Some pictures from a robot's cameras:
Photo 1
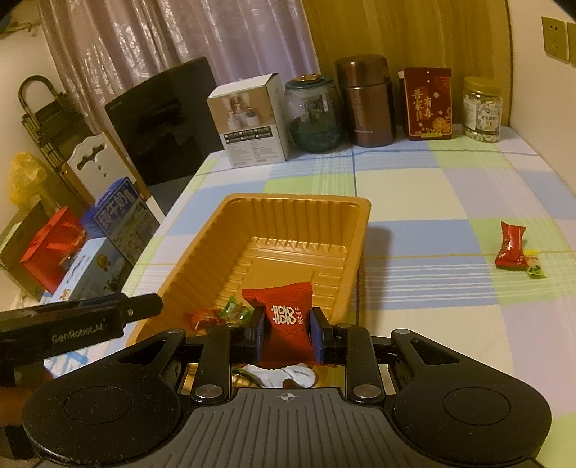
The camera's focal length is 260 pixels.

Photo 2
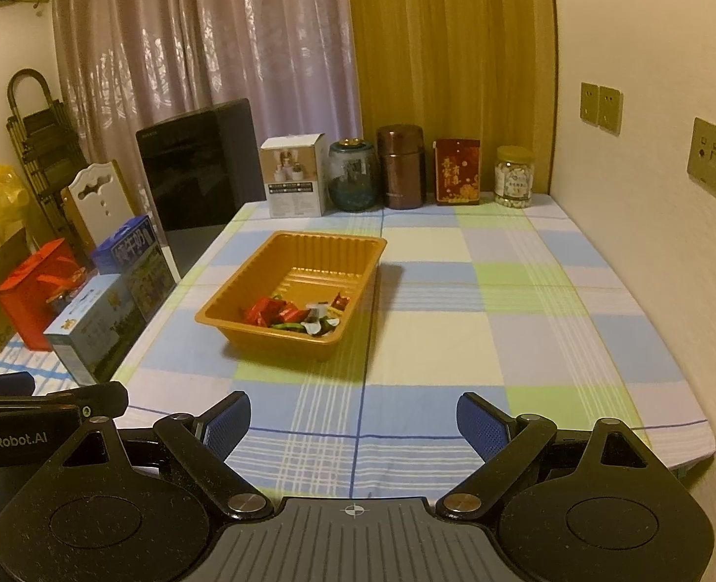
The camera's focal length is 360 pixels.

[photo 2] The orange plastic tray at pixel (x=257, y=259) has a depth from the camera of 59.6 cm.
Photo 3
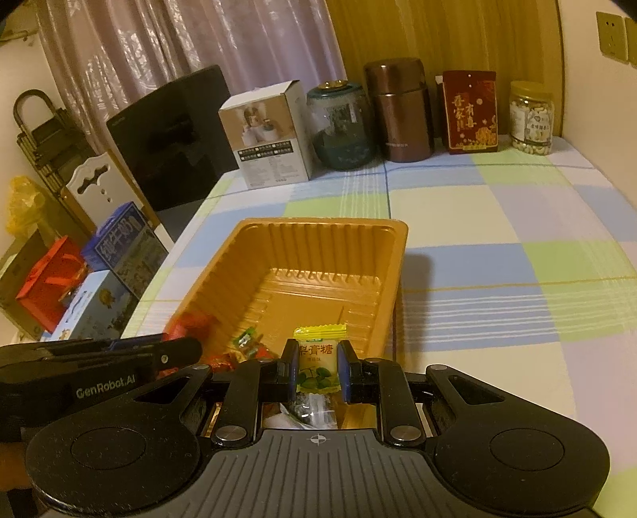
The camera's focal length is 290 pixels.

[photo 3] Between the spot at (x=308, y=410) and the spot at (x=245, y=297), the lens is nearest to the spot at (x=308, y=410).
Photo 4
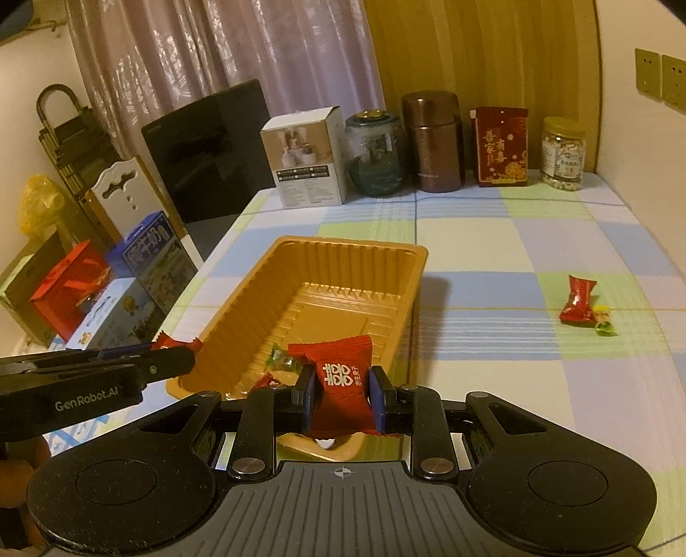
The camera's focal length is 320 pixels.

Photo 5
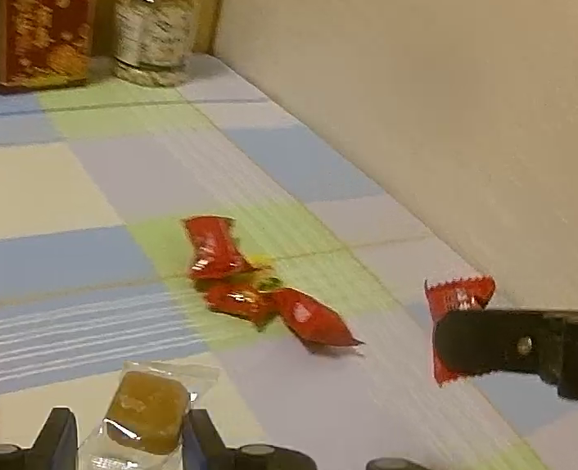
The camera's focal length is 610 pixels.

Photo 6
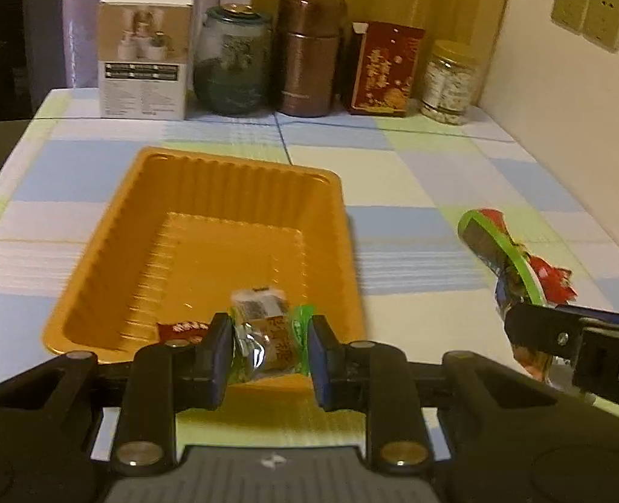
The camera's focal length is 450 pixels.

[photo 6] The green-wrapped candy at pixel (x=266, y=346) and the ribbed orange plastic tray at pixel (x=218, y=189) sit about 33.8 cm from each other.
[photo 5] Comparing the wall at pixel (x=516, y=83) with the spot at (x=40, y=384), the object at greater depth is the wall at pixel (x=516, y=83).
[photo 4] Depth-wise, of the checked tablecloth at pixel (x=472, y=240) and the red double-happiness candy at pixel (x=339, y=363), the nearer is the red double-happiness candy.
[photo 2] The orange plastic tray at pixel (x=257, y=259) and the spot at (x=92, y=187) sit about 122.6 cm from each other.
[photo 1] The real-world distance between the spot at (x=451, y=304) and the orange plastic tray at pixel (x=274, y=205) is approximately 26.2 cm.
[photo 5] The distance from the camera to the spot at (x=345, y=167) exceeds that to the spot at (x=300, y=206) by 9.5 cm.
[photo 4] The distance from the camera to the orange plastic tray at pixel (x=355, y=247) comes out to 40.4 cm.
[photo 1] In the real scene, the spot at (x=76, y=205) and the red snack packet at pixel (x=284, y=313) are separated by 201.9 cm, point to point.
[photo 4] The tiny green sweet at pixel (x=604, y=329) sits 28.0 cm from the camera.
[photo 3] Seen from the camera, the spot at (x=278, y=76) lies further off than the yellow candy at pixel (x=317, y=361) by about 108.7 cm.
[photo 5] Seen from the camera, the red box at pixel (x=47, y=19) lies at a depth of 59.1 cm.
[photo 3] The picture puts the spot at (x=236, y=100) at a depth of 46.6 cm.
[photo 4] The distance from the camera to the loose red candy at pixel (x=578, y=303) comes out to 29.9 cm.
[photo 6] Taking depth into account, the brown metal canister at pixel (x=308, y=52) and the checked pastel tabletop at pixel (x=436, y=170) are 26.5 cm apart.
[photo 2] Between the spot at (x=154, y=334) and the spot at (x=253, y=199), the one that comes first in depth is the spot at (x=154, y=334).
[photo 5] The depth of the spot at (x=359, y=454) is 35.3 cm.
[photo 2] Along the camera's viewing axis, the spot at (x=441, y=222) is 79.0 cm out.
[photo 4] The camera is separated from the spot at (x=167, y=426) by 7.2 cm.
